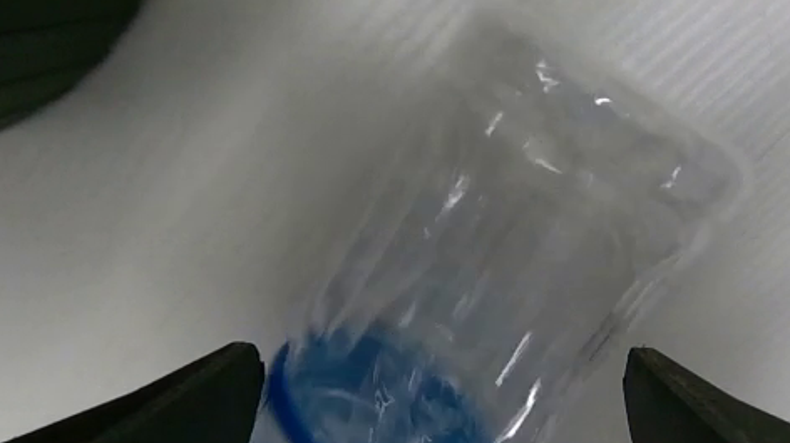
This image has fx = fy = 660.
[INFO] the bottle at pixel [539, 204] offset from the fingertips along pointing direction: 4 cm
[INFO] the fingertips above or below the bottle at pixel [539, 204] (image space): Below
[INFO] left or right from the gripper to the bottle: Right
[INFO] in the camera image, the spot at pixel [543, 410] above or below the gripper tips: Below
